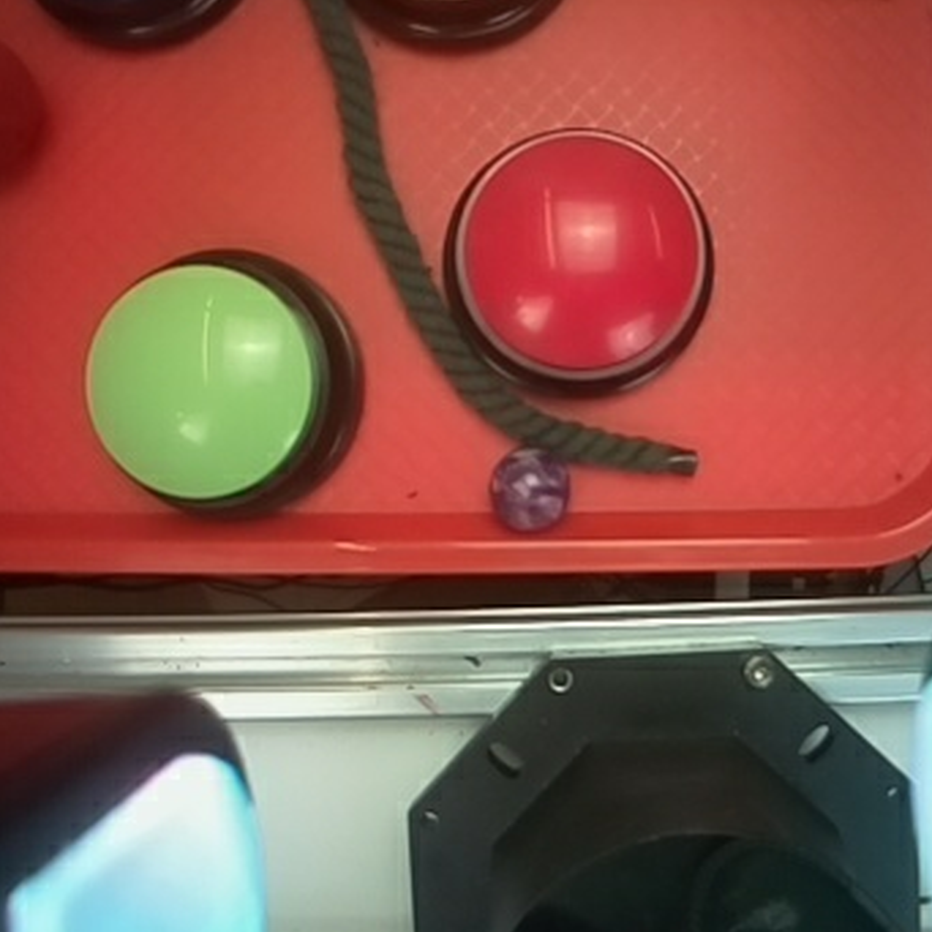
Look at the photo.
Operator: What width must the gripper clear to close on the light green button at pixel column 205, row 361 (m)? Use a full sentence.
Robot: A gripper closing on the light green button at pixel column 205, row 361 needs an opening of about 0.069 meters.
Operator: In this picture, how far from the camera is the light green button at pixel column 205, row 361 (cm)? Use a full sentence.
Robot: From the lens, the light green button at pixel column 205, row 361 is about 26.3 centimeters away.
